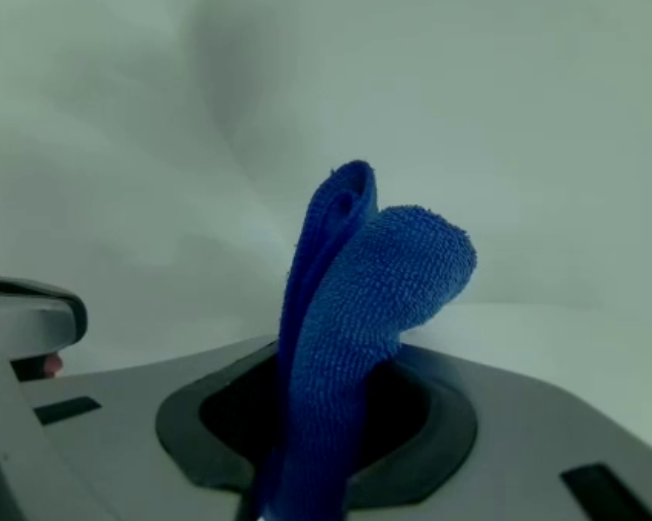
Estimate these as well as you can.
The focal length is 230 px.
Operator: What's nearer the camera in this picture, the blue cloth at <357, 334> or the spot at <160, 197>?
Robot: The blue cloth at <357, 334>.
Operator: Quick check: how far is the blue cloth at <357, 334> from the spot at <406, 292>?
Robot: 2.1 centimetres.
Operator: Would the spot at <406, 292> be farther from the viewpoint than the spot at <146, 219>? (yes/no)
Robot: No.
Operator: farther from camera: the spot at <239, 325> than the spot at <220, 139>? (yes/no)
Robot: Yes.
